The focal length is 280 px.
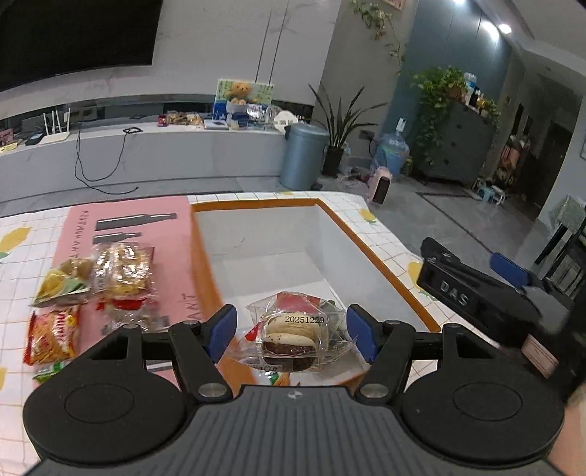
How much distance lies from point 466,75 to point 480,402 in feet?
10.35

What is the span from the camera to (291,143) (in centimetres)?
152.9

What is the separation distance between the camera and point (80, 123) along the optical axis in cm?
114.9

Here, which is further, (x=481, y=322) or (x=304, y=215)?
(x=304, y=215)

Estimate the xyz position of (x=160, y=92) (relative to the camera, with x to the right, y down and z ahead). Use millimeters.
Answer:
(-783, -866, 1323)

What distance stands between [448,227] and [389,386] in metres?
2.00

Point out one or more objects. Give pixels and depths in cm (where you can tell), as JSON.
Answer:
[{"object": "long low TV bench", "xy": [145, 154], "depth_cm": 128.3}, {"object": "orange box", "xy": [374, 256], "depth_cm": 34.0}, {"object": "clear yellow biscuit bag", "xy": [121, 269]}, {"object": "red stick-snack bag", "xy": [49, 337]}, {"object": "pink mat", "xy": [145, 227], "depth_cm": 45.5}, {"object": "blue bin", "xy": [304, 156], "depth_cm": 152.5}]

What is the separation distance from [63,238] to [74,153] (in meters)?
1.10

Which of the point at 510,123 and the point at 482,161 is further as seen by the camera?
the point at 510,123

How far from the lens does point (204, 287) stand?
0.995 ft

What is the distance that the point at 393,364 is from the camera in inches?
2.71

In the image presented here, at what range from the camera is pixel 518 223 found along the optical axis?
2.48m

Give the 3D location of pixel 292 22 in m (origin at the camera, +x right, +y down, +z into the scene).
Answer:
(-0.004, -1.380, 1.363)

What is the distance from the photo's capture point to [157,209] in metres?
0.51

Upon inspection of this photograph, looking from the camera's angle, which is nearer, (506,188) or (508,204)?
(508,204)

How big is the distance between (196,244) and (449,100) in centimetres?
255.2

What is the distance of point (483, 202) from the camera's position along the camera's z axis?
2.64m

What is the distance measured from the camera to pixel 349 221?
0.63 m
